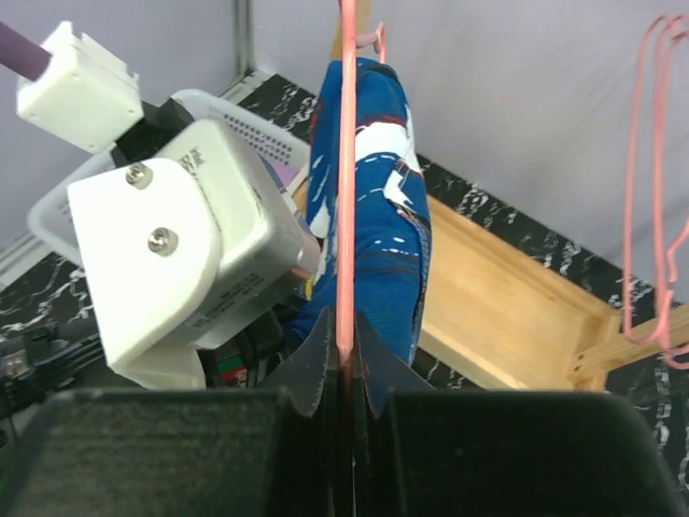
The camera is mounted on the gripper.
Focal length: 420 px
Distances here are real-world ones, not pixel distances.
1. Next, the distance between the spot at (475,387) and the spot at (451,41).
Looks like 551 millimeters.
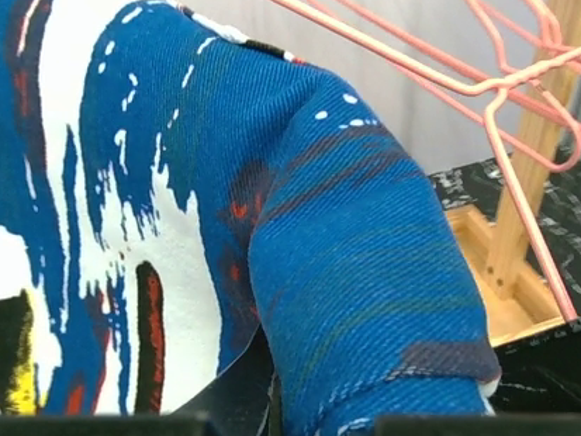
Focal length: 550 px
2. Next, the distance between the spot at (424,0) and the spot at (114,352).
Looks like 688 millimeters.
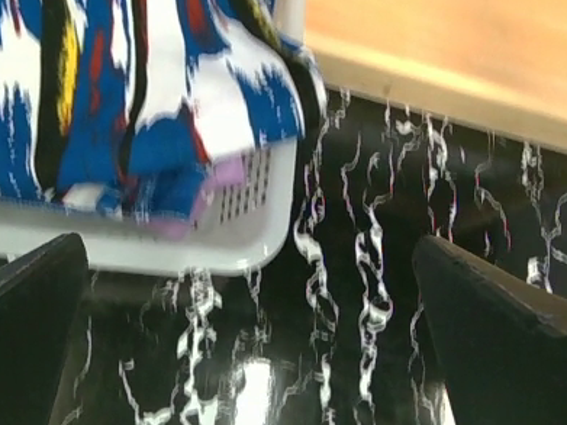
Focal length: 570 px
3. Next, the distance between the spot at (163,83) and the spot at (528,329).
Looks like 329 millimeters.
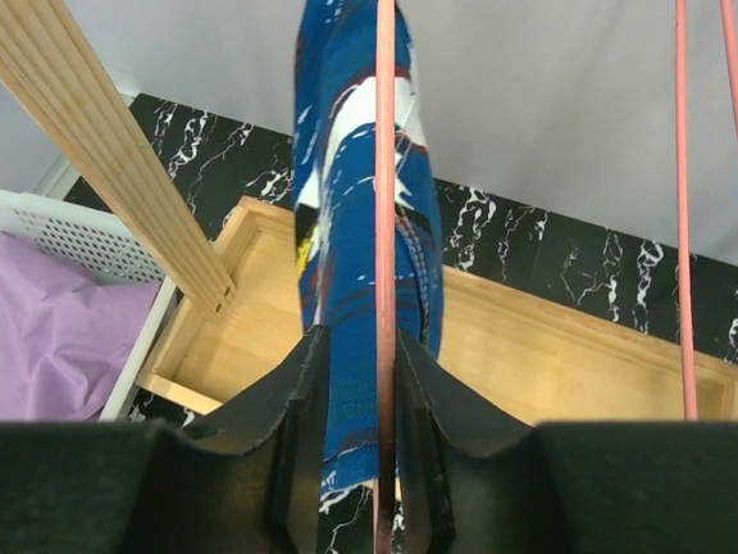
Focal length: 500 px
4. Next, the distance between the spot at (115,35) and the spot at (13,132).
Looks like 187 millimeters.
